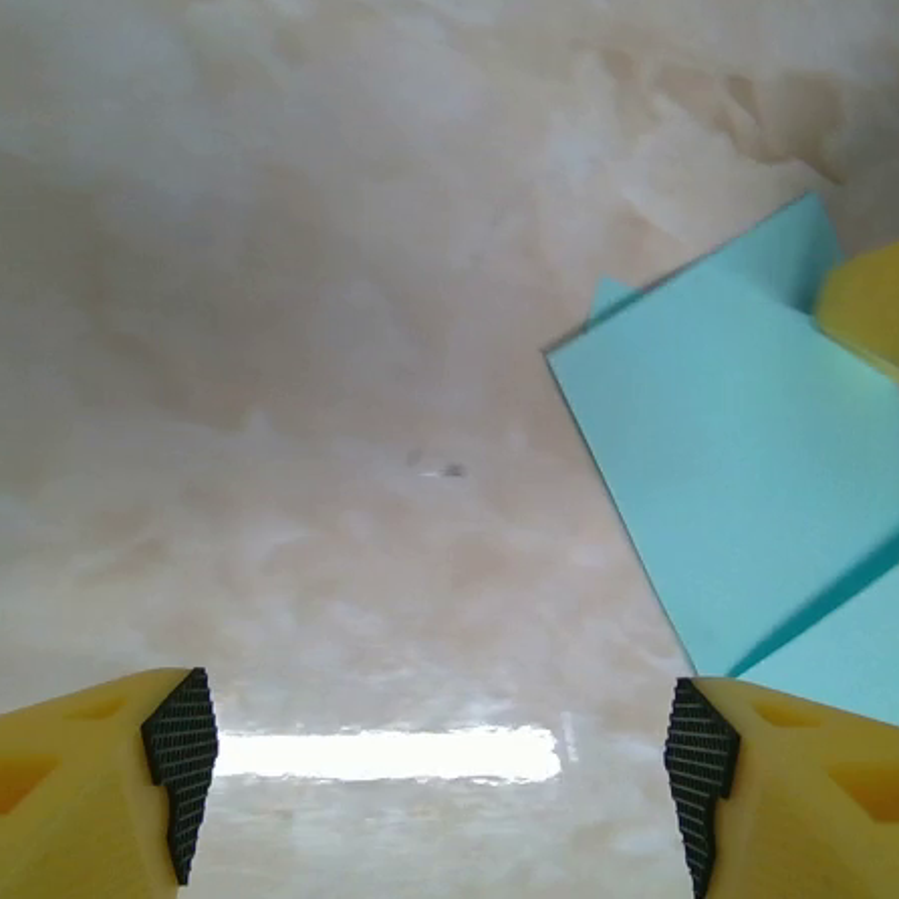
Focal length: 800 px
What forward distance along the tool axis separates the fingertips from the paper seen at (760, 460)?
Around 114 millimetres to go.
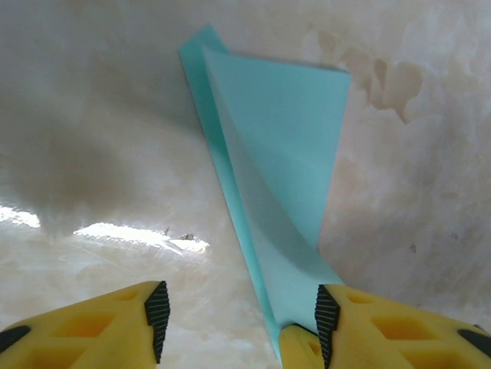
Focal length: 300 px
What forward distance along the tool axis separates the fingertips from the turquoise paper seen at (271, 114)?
Around 59 millimetres to go.
